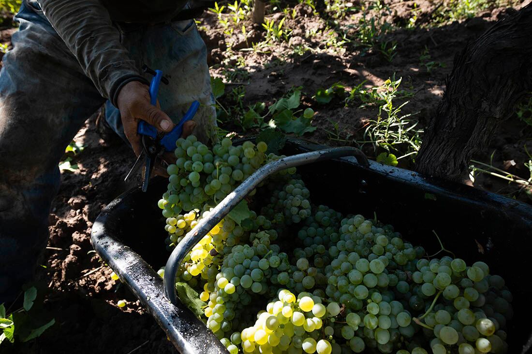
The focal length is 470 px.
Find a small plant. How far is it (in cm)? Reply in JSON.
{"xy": [392, 124], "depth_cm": 103.2}
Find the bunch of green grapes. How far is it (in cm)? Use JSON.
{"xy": [208, 173], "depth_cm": 65.3}
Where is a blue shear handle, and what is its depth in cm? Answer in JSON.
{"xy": [153, 101], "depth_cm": 70.1}
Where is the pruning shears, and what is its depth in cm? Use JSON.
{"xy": [155, 136], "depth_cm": 69.7}
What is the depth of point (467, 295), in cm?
51.1
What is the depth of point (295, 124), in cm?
110.9
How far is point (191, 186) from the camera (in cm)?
66.6
